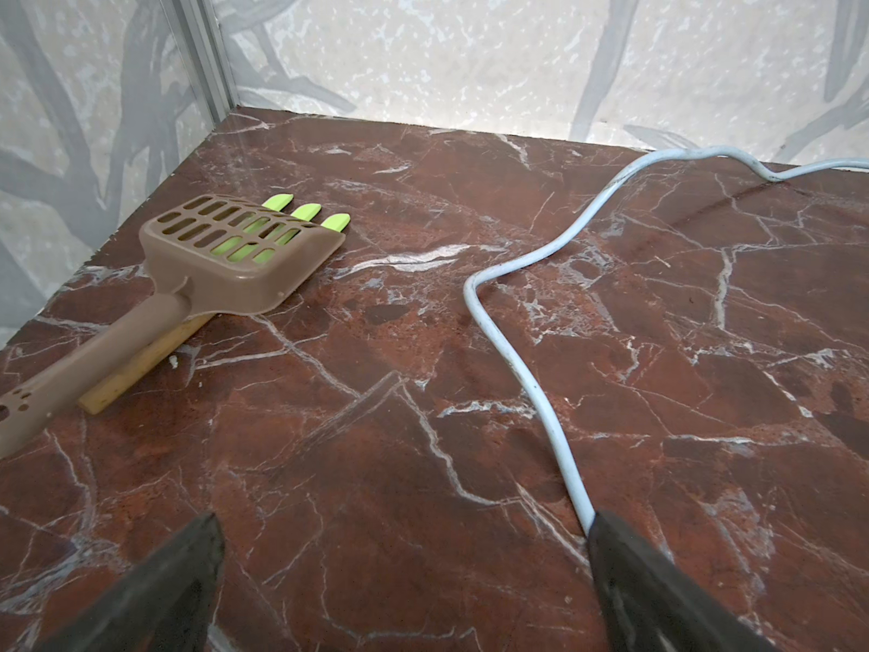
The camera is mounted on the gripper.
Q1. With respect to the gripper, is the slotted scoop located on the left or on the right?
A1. Left

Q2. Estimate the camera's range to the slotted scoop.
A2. ~194 millimetres

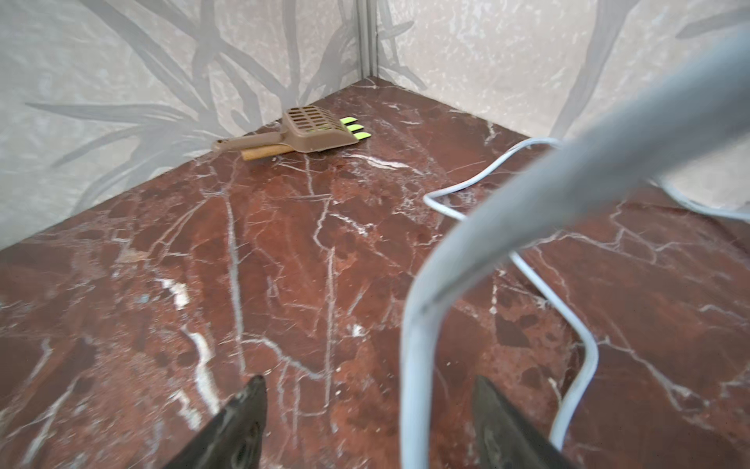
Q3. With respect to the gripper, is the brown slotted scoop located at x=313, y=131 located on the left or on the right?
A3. Left

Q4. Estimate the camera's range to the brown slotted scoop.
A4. ~361 millimetres

